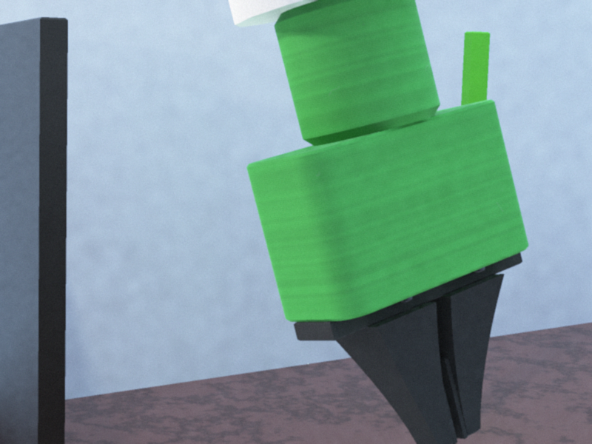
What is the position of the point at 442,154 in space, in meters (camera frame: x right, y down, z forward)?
(0.047, -0.022, 0.395)

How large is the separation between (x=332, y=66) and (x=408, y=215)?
52mm

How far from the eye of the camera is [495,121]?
411 millimetres

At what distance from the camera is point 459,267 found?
39.5cm

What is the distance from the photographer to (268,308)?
12.704 feet

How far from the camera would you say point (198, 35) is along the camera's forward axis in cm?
360.1

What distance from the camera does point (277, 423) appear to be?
3.320m

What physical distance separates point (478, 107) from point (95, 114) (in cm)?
310.4

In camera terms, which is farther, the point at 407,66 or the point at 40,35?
the point at 40,35

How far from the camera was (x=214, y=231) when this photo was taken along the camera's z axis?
12.193 feet

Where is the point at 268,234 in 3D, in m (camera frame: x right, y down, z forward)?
(-0.009, 0.004, 0.389)

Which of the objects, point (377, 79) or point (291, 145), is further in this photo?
point (291, 145)

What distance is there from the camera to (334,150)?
0.368 m

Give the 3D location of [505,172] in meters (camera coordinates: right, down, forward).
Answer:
(0.070, -0.016, 0.411)

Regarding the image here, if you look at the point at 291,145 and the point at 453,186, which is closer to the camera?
the point at 453,186

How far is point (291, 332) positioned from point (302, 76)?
357.2cm

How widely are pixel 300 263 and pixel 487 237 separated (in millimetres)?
67

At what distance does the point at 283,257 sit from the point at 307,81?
56 millimetres

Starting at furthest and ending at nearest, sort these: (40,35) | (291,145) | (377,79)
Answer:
(291,145) → (40,35) → (377,79)

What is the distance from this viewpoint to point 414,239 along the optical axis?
1.262 feet

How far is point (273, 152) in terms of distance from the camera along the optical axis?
3.810 m

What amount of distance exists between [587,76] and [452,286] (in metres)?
4.379

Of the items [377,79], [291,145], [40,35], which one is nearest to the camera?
[377,79]
